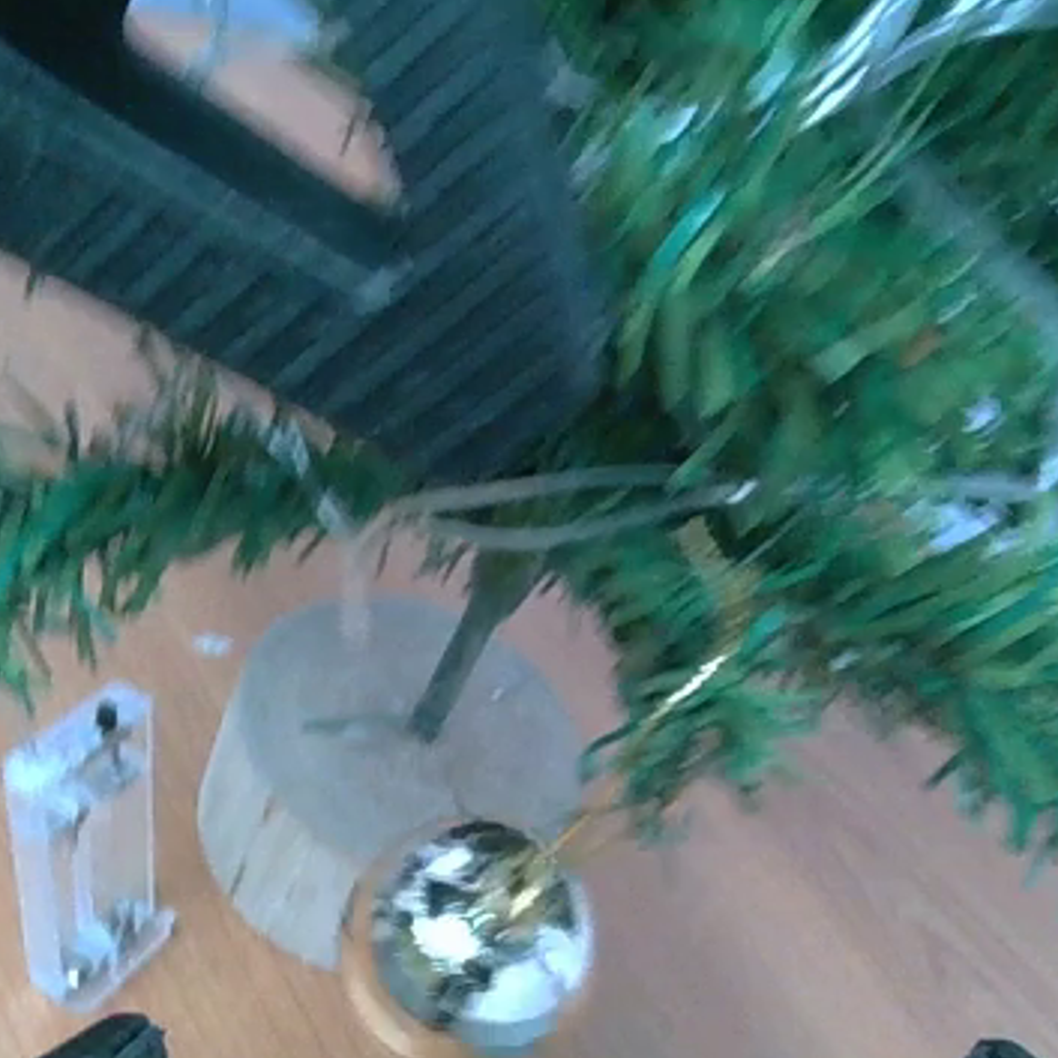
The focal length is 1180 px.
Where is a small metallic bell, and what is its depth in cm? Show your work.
Position in the image: (469, 924)
Endpoints: (374, 1037), (552, 858)
Span in pixels = √((552 − 374)² + (1037 − 858)²) = 252 px
Actual span ≈ 3.3 cm
Depth = focal length × actual span / span in pixels = 1180 × 3.3 / 252 = 15.5 cm
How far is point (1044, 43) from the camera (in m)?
0.14
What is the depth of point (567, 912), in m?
0.16
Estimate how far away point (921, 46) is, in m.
0.13
